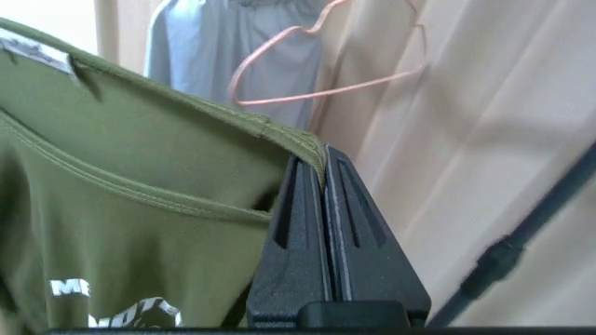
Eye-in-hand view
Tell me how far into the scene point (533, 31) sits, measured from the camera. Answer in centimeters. I'd say 40.3 cm.
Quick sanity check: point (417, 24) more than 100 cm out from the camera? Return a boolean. false
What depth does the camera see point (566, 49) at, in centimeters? The depth is 39.1 cm.
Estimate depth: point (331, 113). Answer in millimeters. About 632 mm from the camera.
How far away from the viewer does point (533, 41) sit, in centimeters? Estimated at 40.7 cm.
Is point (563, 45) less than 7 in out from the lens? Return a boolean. false
